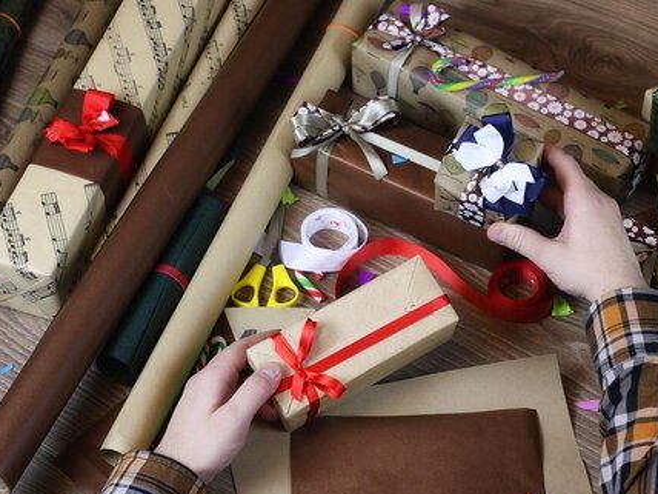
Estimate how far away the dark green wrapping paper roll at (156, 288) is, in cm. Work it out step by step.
Edges: (216, 195), (113, 377)
Physical size parallel to the image plane ≈ 25.7 cm
Size in pixels = √((216 - 113)² + (377 - 195)²) = 209 px
Focal length ≈ 1070 px
Depth = focal length · physical size / size in pixels = 1070 · 25.7 / 209 = 131.6 cm
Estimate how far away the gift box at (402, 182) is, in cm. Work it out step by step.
Edges: (291, 158), (505, 258)
Physical size parallel to the image plane ≈ 29.6 cm
Size in pixels = √((505 - 291)² + (258 - 158)²) = 236 px
Depth = focal length · physical size / size in pixels = 1070 · 29.6 / 236 = 134.2 cm
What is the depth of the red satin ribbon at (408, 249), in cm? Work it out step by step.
Edges: (344, 263), (554, 293)
Physical size parallel to the image plane ≈ 26.4 cm
Size in pixels = √((554 - 344)² + (293 - 263)²) = 212 px
Depth = focal length · physical size / size in pixels = 1070 · 26.4 / 212 = 133.2 cm
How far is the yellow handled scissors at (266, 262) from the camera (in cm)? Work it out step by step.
Edges: (285, 206), (231, 304)
Physical size parallel to the image plane ≈ 14.1 cm
Size in pixels = √((285 - 231)² + (304 - 206)²) = 112 px
Depth = focal length · physical size / size in pixels = 1070 · 14.1 / 112 = 134.7 cm
